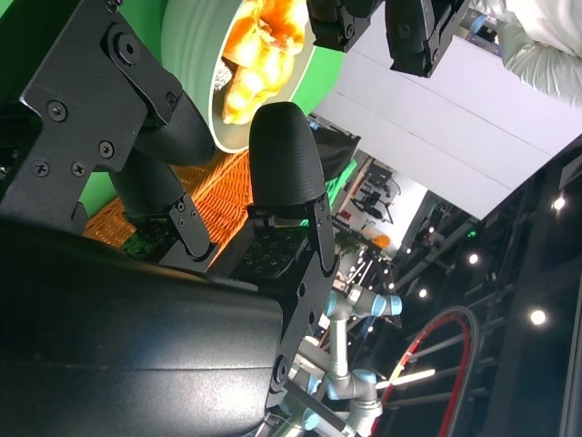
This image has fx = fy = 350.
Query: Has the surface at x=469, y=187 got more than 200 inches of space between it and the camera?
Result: No.
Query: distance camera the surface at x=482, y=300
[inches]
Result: 159.7 inches.
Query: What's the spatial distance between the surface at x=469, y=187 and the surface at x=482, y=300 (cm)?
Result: 203.6 centimeters.
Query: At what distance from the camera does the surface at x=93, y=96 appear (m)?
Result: 0.065 meters.
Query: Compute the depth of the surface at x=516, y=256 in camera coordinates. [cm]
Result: 408.9 centimeters.
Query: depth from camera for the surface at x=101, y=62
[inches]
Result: 2.6 inches.
